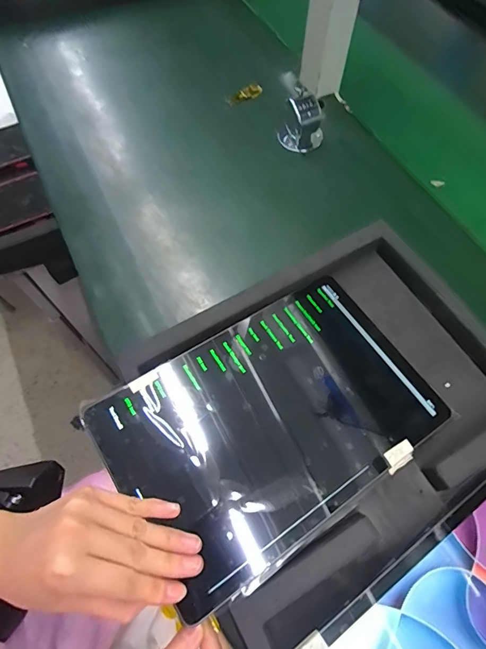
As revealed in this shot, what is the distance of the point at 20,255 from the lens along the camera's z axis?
0.51 m

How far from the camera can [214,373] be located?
0.33 meters

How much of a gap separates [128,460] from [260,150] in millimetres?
400

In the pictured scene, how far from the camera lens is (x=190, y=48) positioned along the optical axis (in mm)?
601

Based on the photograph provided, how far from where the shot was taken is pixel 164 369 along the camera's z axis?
0.32 m

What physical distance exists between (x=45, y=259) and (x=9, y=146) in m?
0.24

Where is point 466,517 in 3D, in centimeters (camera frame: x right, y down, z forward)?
(16.7, 14.4, 29.3)

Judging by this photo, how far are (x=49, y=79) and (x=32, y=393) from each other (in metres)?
0.97

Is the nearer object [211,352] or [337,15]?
[211,352]

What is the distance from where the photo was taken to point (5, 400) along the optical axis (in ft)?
4.14

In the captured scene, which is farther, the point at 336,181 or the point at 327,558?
the point at 336,181

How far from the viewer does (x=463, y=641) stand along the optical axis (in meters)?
0.26

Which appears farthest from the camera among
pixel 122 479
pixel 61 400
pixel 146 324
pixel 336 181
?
pixel 61 400

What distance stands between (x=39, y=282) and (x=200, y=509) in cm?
56.8

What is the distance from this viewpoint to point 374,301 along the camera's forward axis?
14.81 inches

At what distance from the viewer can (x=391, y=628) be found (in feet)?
0.85

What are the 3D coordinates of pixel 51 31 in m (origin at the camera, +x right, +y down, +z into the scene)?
(-0.350, -0.535, 0.715)

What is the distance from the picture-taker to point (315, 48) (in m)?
0.46

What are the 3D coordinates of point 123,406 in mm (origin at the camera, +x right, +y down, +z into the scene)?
(-94, 64, 309)

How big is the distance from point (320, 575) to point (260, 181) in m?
0.41

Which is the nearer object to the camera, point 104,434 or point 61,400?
point 104,434

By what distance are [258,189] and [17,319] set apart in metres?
1.33

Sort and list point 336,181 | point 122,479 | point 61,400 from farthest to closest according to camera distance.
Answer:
point 61,400
point 336,181
point 122,479
